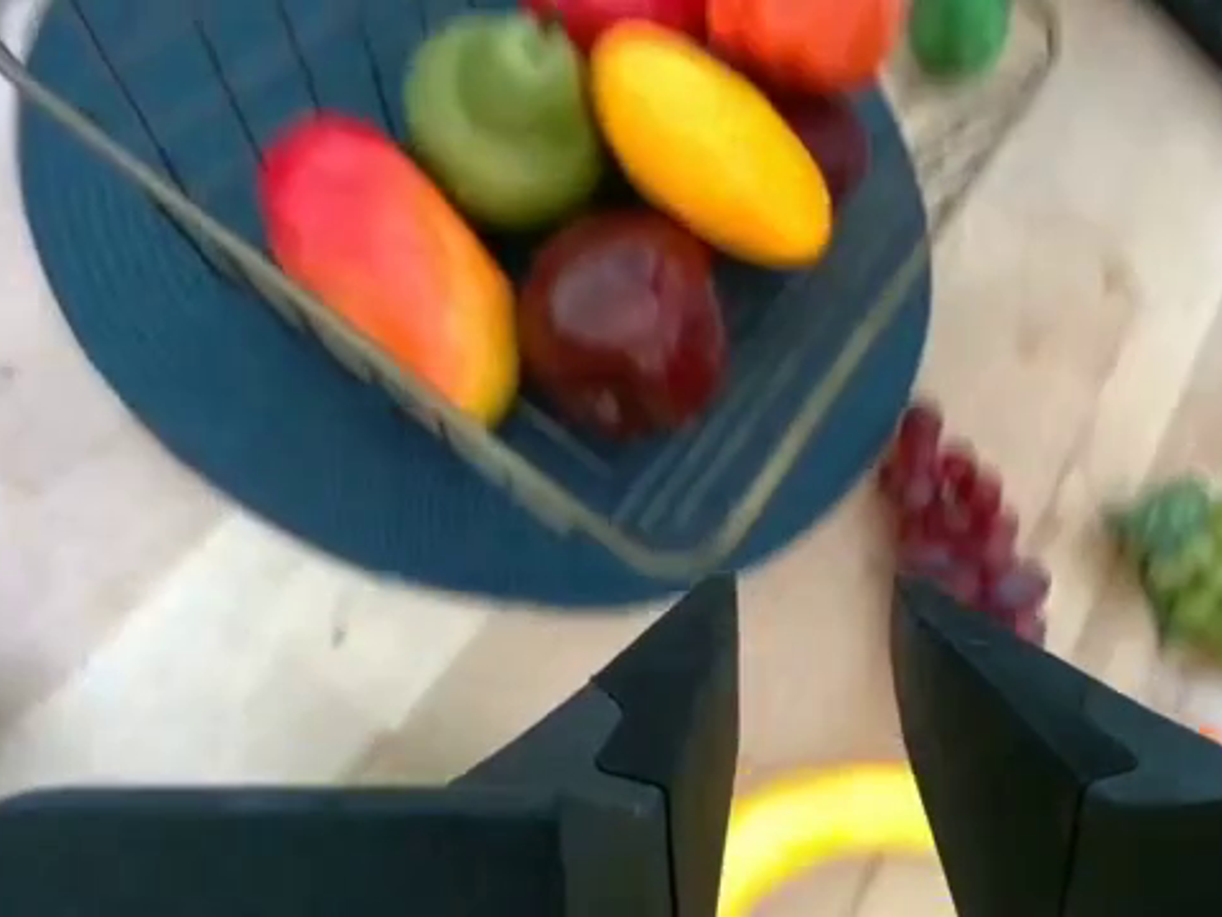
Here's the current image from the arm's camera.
How wide does the dark red apple located at 622,322 measure? [meters] Leave out the unit.
Answer:
0.071
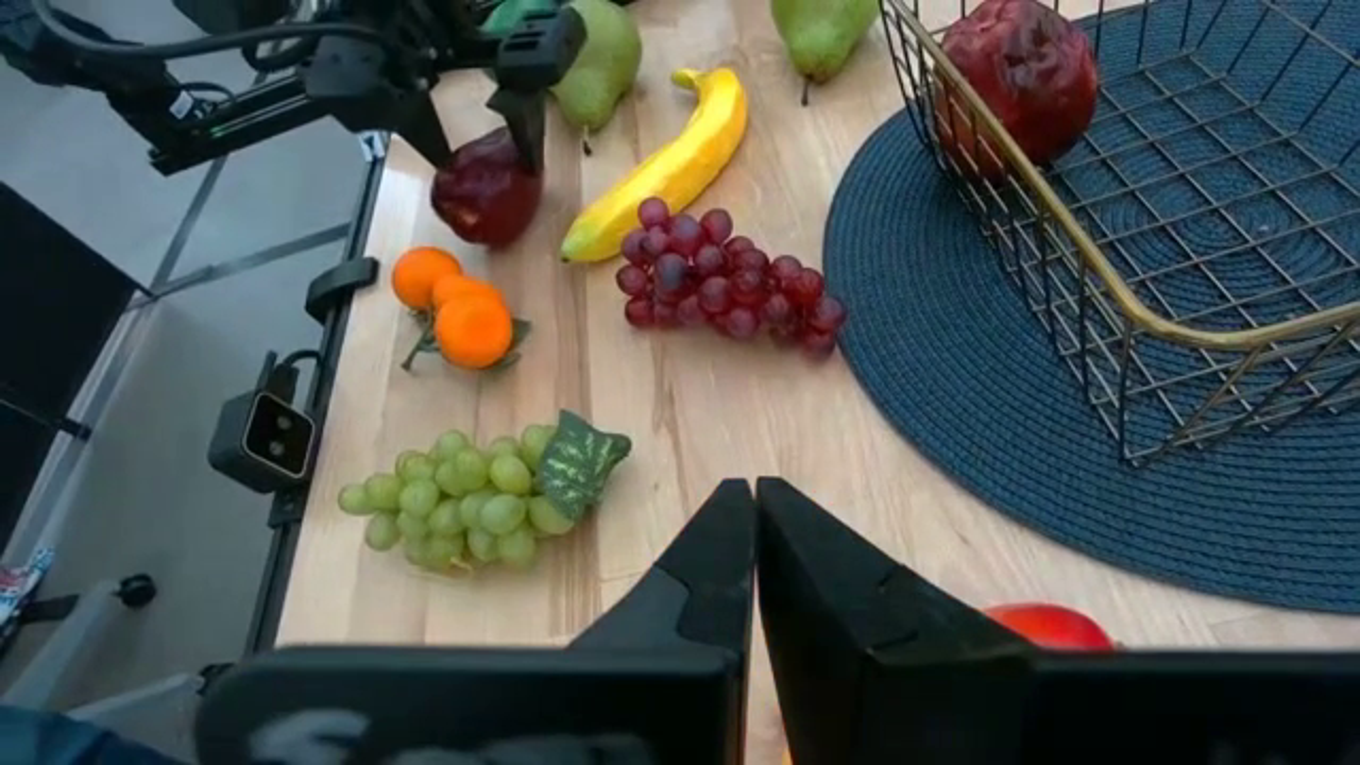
How wide does the apple located at 487,188 measure? [meters] Leave out the unit.
Answer:
0.067
